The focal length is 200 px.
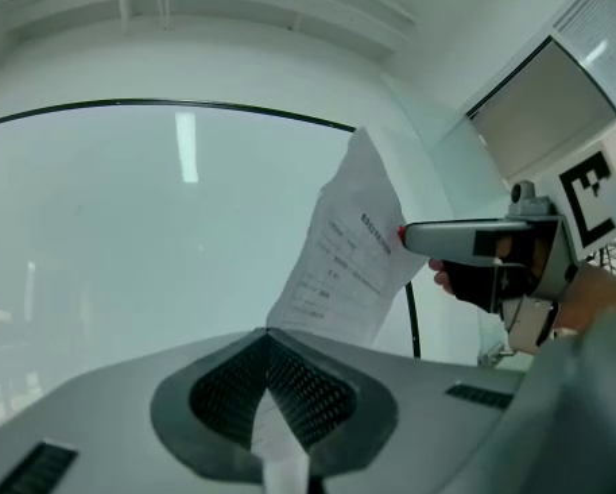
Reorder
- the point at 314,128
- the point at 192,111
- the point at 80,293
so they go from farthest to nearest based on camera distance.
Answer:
the point at 314,128 > the point at 192,111 > the point at 80,293

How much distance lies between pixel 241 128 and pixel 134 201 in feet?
0.74

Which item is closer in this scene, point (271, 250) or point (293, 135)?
point (271, 250)

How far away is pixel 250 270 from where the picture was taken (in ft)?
0.90

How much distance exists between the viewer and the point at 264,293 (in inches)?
10.87

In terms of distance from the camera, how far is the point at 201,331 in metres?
0.23

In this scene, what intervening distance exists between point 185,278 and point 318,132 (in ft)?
1.24

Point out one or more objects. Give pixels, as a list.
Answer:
- sheet (348, 244)
- paper (281, 463)

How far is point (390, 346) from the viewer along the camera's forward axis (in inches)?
14.21

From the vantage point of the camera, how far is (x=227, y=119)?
309mm

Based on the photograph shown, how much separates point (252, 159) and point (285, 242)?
150mm

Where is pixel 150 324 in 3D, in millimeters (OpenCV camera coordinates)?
(-191, 104, 200)

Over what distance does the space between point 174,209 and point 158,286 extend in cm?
10.8

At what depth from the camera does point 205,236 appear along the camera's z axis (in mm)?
253

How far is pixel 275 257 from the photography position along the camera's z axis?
0.29m

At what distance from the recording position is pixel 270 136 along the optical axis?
339 millimetres

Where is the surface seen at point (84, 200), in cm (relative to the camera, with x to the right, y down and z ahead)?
(-30.8, -5.9, 17.3)

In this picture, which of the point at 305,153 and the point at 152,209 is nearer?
the point at 152,209
